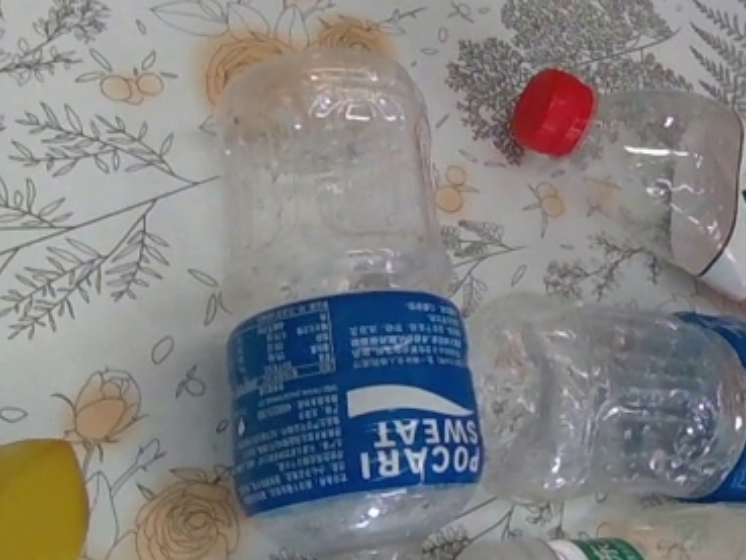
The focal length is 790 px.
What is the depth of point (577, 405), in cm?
21.3
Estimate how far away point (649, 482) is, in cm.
23.3
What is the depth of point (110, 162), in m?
0.238
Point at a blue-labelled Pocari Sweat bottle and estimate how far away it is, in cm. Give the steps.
Position in the image: (342, 385)
Edges: (230, 365), (465, 346)
Apparent span = √((465 - 230)² + (365 - 346)²) = 236 px
Actual span ≈ 5.9 cm
Distance from the camera = focal length · actual span / apparent span = 790 · 5.9 / 236 = 19.8 cm
